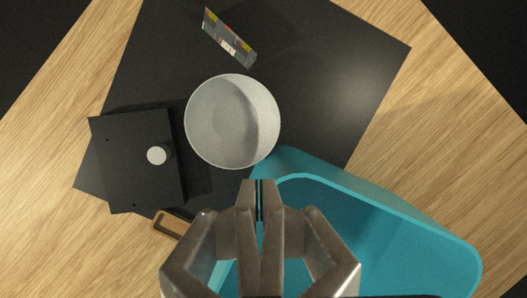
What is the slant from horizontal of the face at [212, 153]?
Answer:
Roughly 66 deg
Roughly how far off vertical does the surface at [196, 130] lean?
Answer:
Roughly 26 deg
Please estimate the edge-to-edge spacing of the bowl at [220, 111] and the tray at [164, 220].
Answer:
Roughly 14.6 centimetres
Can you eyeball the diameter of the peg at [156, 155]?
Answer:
Roughly 3.1 centimetres
